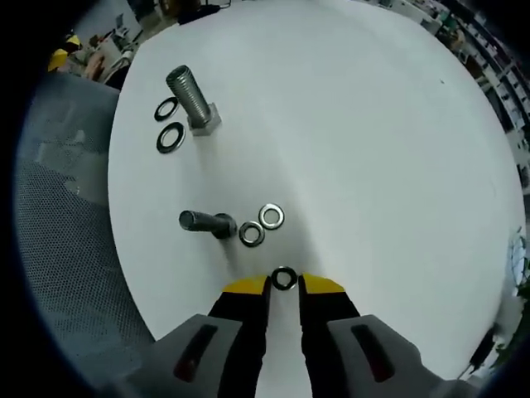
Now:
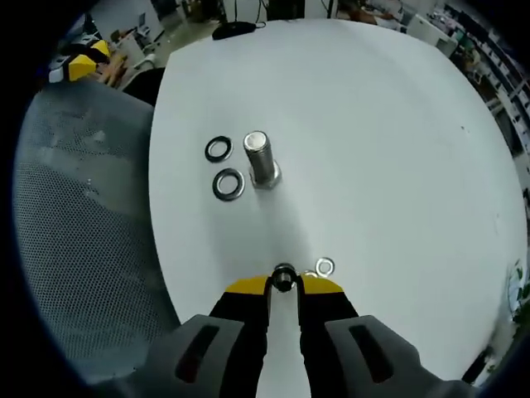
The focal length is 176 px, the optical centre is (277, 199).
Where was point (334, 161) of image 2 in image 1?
[280, 100]
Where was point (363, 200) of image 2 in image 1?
[318, 135]
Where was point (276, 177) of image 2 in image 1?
[212, 118]
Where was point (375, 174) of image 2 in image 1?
[332, 110]
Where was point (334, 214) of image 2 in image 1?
[281, 151]
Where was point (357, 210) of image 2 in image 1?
[310, 146]
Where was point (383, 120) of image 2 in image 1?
[342, 65]
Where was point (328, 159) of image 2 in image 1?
[274, 99]
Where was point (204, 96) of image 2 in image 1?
[162, 71]
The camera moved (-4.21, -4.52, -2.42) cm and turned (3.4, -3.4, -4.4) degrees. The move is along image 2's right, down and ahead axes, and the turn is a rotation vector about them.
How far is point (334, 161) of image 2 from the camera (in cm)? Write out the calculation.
In image 1: (280, 100)
Lens distortion: too large to triangulate
Estimated depth: about 18.2 cm
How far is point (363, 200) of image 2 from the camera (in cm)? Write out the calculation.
In image 1: (318, 135)
Lens distortion: too large to triangulate
Estimated depth: about 16.9 cm
